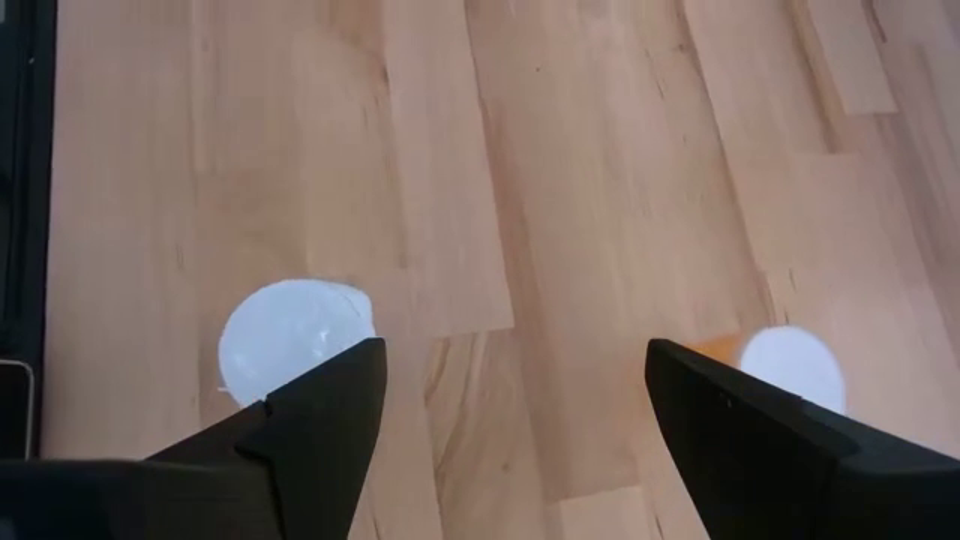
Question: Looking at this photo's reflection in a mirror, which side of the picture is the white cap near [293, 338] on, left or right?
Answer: right

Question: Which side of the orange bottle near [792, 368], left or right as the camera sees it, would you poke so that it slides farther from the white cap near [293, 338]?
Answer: left

